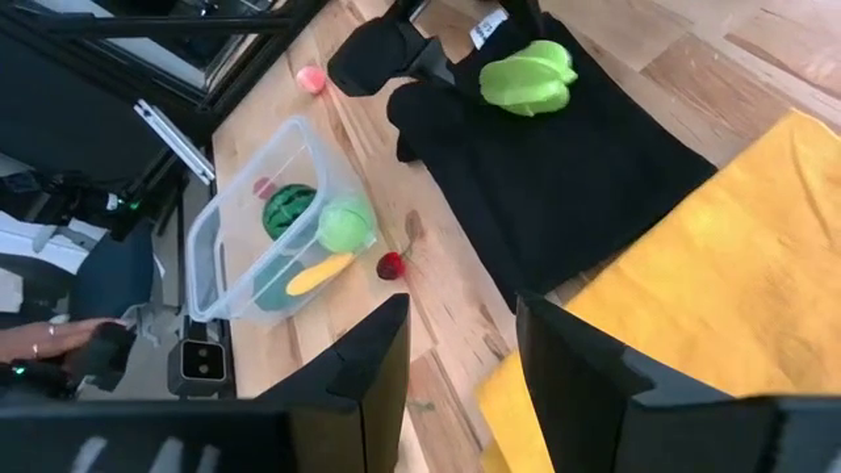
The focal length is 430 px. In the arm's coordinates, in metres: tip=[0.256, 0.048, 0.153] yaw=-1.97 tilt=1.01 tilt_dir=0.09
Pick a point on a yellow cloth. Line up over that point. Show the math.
Yellow cloth: at (716, 296)
Spot straight below the gripper: (628, 384)
Gap right in the picture ~ 0.049 m
Gap up in the picture ~ 0.038 m
Picture right, in the arm's axes = (cos(yaw), sin(yaw)) = (cos(-1.97), sin(-1.97)) = (-0.389, -0.921)
Picture up, in the arm's axes = (-sin(yaw), cos(yaw)) = (0.921, -0.389)
Move = gap right * picture right + gap up * picture up = 0.049 * (-0.389, -0.921) + 0.038 * (0.921, -0.389) = (0.016, -0.060) m
New position = tip + move = (0.256, 0.048) + (0.016, -0.060) = (0.272, -0.012) m
Length of the move = sqrt(0.016**2 + (-0.060)**2) = 0.062 m
Already lined up (within 0.02 m)? 0.062 >= 0.02, so no
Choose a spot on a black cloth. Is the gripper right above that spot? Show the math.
Black cloth: at (561, 181)
Spot straight below the gripper: (628, 384)
Gap right in the picture ~ -0.015 m
Gap up in the picture ~ 0.128 m
Picture right, in the arm's axes = (cos(yaw), sin(yaw)) = (cos(-1.97), sin(-1.97)) = (-0.389, -0.921)
Picture up, in the arm's axes = (-sin(yaw), cos(yaw)) = (0.921, -0.389)
Move = gap right * picture right + gap up * picture up = -0.015 * (-0.389, -0.921) + 0.128 * (0.921, -0.389) = (0.124, -0.036) m
New position = tip + move = (0.256, 0.048) + (0.124, -0.036) = (0.380, 0.012) m
Length of the move = sqrt(0.124**2 + (-0.036)**2) = 0.129 m
Lined up (within 0.02 m)? 0.129 >= 0.02, so no
